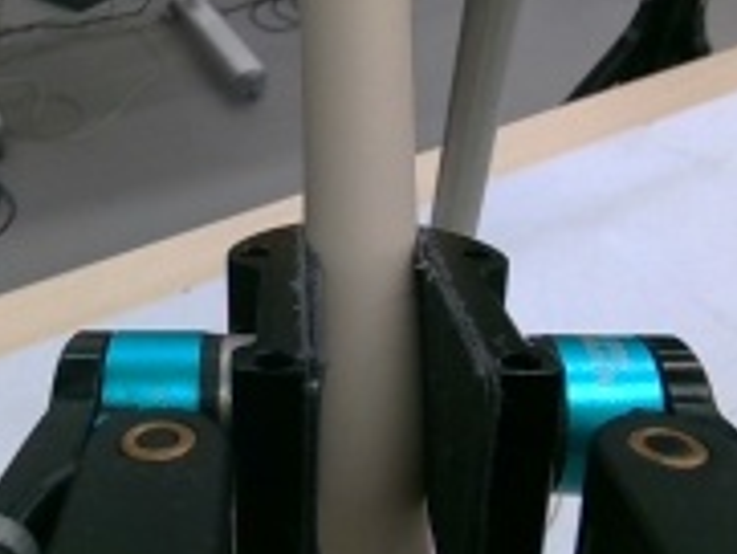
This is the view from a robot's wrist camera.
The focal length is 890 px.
Operator: Of the two, the beige wooden spatula located at x=360, y=181 and the spot at pixel x=67, y=152, which is closest to the camera?
Robot: The beige wooden spatula located at x=360, y=181.
Operator: What's the depth to the spot at pixel x=303, y=535? Answer in cm.
Robot: 7.9 centimetres.
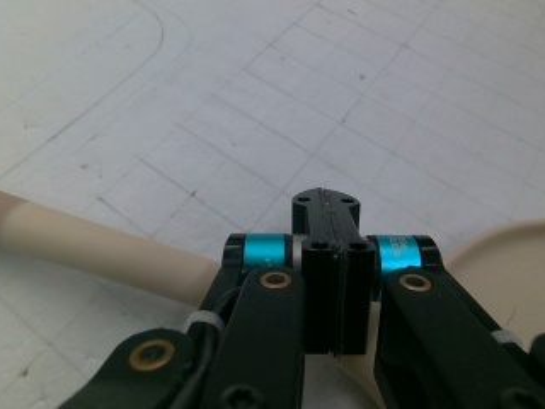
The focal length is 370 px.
Operator: Of the two, the handle located at x=79, y=242 and the spot at pixel x=438, y=45, which is closest to the camera?
Robot: The handle located at x=79, y=242.
Operator: What's the depth to the spot at pixel x=433, y=36? Answer in cm.
Robot: 17.2 centimetres.
